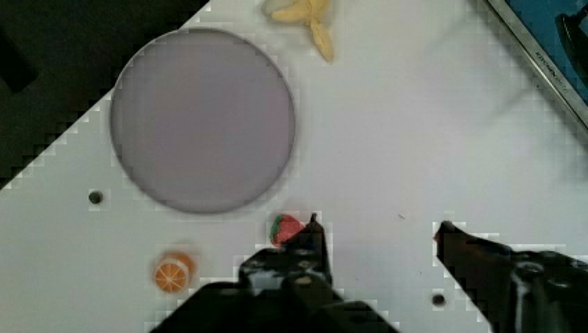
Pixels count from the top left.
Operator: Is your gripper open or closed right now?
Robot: It's open.
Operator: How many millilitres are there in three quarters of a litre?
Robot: There are 750 millilitres in three quarters of a litre.
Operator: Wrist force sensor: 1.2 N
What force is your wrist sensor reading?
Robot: 1.2 N
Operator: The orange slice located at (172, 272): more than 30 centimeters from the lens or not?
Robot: yes
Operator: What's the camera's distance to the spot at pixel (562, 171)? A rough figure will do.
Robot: 60 centimeters
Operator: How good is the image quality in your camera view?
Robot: The image is a bit soft, with blocky compression marks around the edges of things.
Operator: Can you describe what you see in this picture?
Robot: I see a white table with a round grey-lilac plate, a small orange piece, a strawberry and a pale yellow object with several arms, with my black gripper fingers at the bottom and part of a blue object at the top right.
